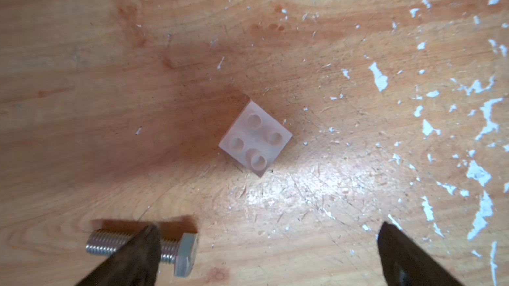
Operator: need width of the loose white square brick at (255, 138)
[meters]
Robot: To fit around the loose white square brick at (255, 138), the fingers should spread 0.032 meters.
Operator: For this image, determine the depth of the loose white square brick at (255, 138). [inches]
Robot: The camera sees the loose white square brick at (255, 138) at a depth of 5.1 inches.
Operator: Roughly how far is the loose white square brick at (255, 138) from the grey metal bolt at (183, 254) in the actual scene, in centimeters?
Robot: The Euclidean distance from the loose white square brick at (255, 138) to the grey metal bolt at (183, 254) measures 7.9 centimeters.
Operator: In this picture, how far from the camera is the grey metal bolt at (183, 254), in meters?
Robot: The estimated depth of the grey metal bolt at (183, 254) from the camera is 0.133 meters.
